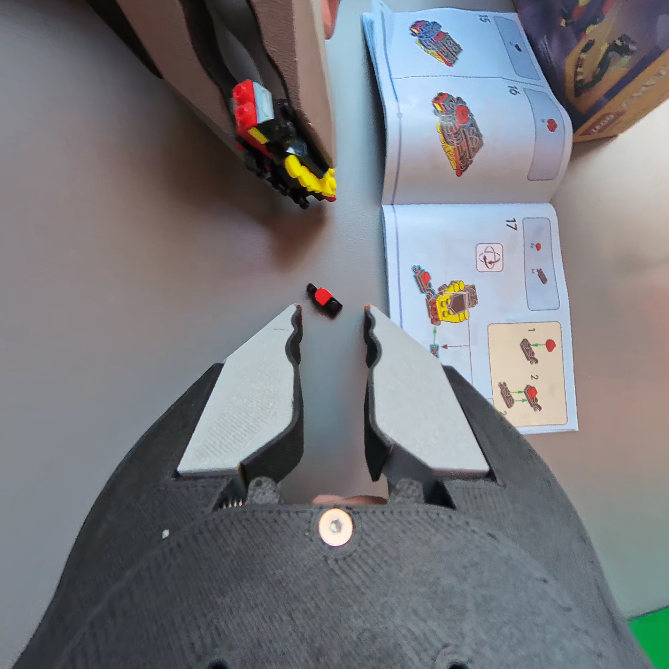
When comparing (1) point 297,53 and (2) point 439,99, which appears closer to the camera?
(1) point 297,53

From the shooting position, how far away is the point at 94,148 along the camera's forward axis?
0.157 metres

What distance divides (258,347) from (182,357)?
0.072m

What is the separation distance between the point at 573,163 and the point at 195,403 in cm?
24.6

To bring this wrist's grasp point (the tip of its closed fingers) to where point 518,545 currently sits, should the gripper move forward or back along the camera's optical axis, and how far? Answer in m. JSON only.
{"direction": "back", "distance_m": 0.102}

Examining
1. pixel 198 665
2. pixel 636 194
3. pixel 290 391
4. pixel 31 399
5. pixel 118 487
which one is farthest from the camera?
pixel 636 194

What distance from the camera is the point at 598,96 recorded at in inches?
5.89

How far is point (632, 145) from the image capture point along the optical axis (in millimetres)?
179

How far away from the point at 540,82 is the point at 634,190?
0.089m

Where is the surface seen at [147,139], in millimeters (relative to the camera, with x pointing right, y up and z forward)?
(-106, 111, 159)

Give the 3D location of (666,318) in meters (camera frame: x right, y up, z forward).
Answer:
(0.200, 0.010, 0.169)

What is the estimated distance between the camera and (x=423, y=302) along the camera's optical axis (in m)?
0.159

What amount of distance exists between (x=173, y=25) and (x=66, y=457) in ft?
0.643

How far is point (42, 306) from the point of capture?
0.147m

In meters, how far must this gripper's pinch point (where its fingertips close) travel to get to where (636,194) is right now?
0.204

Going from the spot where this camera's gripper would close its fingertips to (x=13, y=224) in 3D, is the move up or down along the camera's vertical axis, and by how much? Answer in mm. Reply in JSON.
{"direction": "up", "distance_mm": 45}

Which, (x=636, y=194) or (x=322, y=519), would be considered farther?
(x=636, y=194)

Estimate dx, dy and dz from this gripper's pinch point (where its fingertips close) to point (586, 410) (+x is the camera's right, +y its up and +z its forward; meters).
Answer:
(0.145, -0.058, 0.008)

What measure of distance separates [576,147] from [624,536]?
0.230 meters

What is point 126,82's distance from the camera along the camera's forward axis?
16.1 cm

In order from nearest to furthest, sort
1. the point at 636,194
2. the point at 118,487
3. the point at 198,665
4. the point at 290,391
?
1. the point at 198,665
2. the point at 118,487
3. the point at 290,391
4. the point at 636,194

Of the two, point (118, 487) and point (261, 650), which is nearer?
point (261, 650)

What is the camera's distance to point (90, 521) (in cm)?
5.4

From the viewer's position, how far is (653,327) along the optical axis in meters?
0.168

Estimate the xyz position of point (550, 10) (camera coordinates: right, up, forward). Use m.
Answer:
(0.124, 0.186, 0.161)

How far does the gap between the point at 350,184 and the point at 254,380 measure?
5.23 inches

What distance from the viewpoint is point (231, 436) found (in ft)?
0.229
